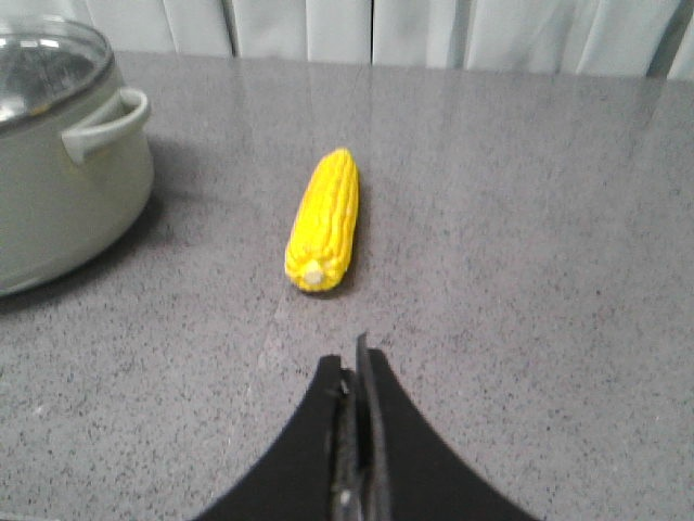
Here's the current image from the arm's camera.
Q1. With fingertips that can travel 17 cm in a straight line, would the gripper manage to reach the pot at (76, 160)? Return a boolean.
A1. false

Q2. On screen, is the pot at (76, 160) positioned down or up compared with the corn at (319, 246)?
A2. up

Q3. Right or left — which way should the gripper go to back away from the corn at (319, 246)?
A3. right

